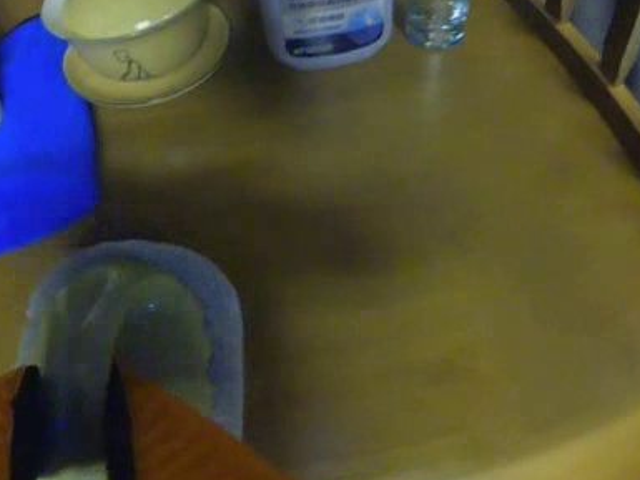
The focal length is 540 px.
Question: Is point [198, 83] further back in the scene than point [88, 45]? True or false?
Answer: True.

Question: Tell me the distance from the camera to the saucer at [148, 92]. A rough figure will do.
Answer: 24 centimetres, roughly.

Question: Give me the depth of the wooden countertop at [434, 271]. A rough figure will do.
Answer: Roughly 21 centimetres from the viewpoint.

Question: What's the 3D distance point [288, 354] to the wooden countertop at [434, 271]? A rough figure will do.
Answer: That's roughly 7 centimetres.

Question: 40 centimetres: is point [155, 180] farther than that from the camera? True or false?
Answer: False.

